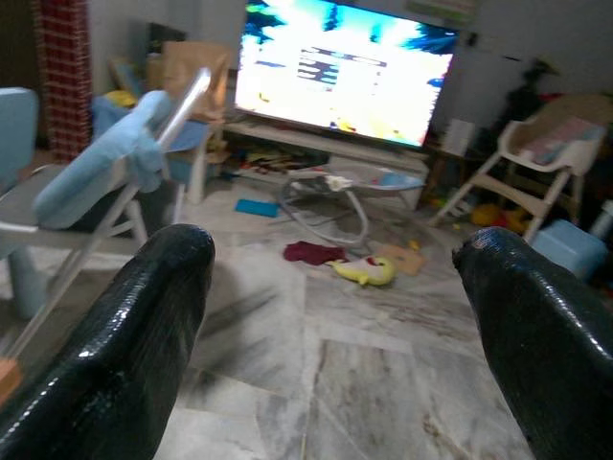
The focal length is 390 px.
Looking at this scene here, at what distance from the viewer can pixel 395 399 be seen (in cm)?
109.5

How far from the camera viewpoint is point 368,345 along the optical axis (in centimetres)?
126.5

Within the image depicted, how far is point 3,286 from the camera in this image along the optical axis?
1147 mm

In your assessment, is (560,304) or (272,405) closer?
(560,304)

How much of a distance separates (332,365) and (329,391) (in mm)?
96

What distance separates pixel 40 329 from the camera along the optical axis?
3.441 feet

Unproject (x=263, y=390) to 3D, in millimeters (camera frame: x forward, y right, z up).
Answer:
(1030, -116, -441)

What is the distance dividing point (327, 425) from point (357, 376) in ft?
0.649

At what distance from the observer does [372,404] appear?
1063 millimetres

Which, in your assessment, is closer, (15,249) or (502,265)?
(502,265)

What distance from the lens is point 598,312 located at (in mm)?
64

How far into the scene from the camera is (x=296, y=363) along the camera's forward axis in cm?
113.5

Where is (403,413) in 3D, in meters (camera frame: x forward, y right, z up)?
(1.059, 0.265, -0.517)

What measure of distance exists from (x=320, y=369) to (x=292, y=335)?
0.145m

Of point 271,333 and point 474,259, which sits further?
point 271,333

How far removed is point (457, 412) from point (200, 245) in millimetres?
1223

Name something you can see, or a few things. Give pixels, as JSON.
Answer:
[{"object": "lit screen", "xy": [334, 71]}]

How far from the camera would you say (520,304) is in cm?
7.5
